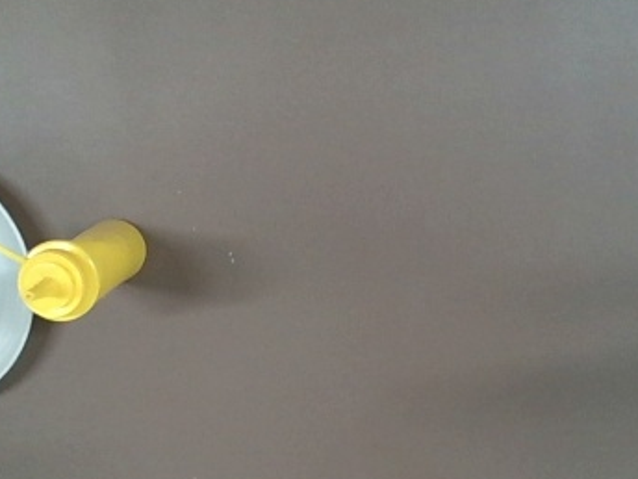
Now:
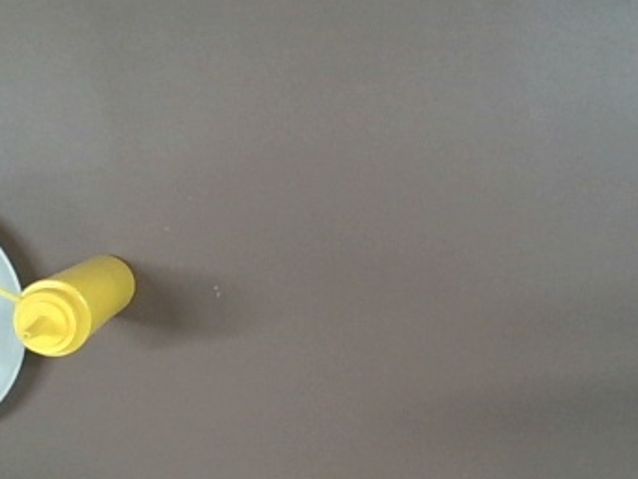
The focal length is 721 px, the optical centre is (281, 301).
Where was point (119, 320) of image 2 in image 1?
[129, 285]
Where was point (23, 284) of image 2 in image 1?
[29, 246]
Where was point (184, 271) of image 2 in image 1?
[197, 236]
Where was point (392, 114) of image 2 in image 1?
[417, 70]
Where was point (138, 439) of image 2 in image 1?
[149, 409]
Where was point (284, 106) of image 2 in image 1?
[303, 62]
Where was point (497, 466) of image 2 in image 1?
[521, 441]
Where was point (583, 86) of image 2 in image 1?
[621, 40]
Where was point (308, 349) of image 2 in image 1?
[326, 318]
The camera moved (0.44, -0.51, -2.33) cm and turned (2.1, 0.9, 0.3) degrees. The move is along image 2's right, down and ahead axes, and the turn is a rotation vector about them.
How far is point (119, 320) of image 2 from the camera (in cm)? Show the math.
In image 1: (129, 285)
Lens distortion: small
With the camera's turn undone = (129, 285) rotated by (-2.1, -0.9, -0.3) degrees = (117, 312)
Shift in y = 312 - 320 = -8 px, too small to triangulate
Depth by eye ≈ 57.8 cm
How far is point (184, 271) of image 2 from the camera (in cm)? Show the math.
In image 1: (197, 236)
Lens distortion: small
With the camera's turn undone = (197, 236) rotated by (-2.1, -0.9, -0.3) degrees = (185, 263)
Shift in y = 263 - 271 = -8 px, too small to triangulate
Depth by eye ≈ 57.1 cm
